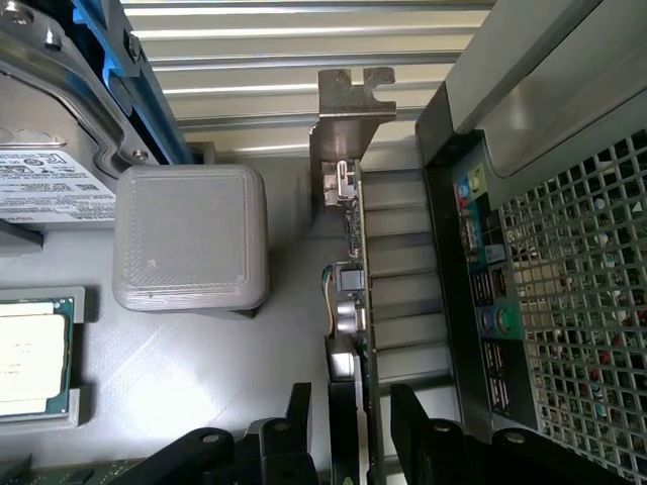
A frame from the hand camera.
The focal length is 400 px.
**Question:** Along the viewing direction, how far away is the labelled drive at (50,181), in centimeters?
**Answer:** Approximately 13.8 cm.

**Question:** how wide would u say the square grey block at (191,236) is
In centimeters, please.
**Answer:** Approximately 2.9 cm.

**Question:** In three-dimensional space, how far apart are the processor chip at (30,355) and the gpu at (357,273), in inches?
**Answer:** Approximately 6.2 in.

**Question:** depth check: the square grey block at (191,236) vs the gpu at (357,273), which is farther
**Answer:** The gpu.

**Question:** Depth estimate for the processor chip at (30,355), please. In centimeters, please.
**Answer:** Approximately 18.1 cm.

